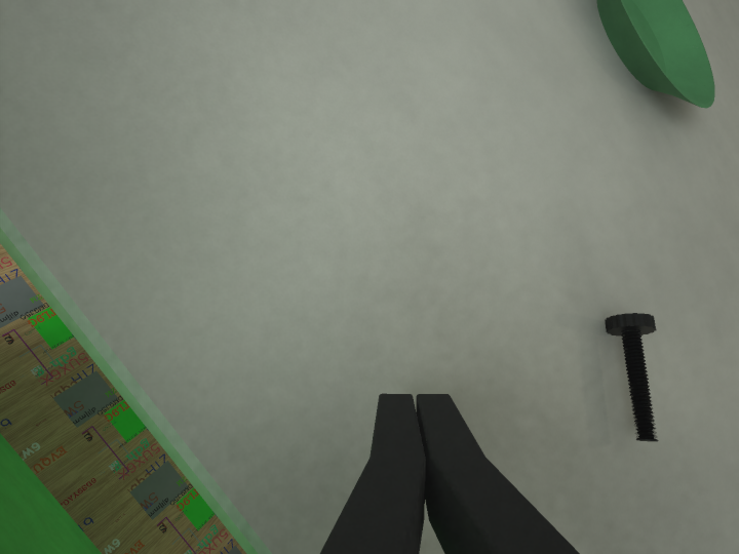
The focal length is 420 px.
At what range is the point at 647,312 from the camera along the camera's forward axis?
8.78 inches

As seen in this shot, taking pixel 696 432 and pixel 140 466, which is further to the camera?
pixel 140 466

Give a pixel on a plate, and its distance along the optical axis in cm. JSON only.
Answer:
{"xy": [665, 43], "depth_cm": 34.9}

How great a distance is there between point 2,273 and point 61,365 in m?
0.184

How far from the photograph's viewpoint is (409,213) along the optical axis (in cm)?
14.8

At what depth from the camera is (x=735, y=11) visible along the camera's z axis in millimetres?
604

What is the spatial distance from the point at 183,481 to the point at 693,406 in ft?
2.685

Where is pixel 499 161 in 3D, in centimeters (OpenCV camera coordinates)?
(5.7, -5.1, 18.7)

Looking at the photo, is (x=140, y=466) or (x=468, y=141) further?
(x=140, y=466)

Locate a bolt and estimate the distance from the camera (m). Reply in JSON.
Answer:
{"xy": [635, 366], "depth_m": 0.182}

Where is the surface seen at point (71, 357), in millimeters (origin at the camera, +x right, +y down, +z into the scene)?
(-520, 141, 741)

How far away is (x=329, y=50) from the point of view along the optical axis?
14.9cm

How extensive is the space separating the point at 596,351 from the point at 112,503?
32.69 inches

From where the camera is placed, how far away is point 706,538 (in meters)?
0.196

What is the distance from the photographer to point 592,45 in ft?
0.923

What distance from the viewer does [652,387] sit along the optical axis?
0.206m

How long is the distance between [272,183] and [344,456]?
0.255 ft

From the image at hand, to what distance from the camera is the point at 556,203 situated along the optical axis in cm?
20.3

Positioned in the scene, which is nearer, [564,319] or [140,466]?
[564,319]
